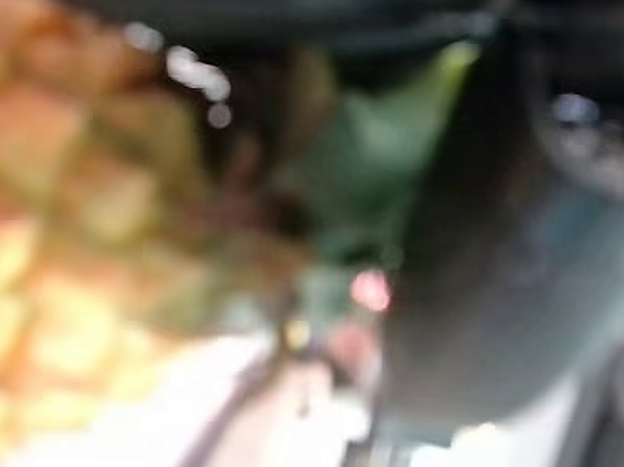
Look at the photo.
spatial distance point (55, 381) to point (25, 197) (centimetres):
3.0
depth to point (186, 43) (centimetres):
7.0
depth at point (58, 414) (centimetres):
8.4
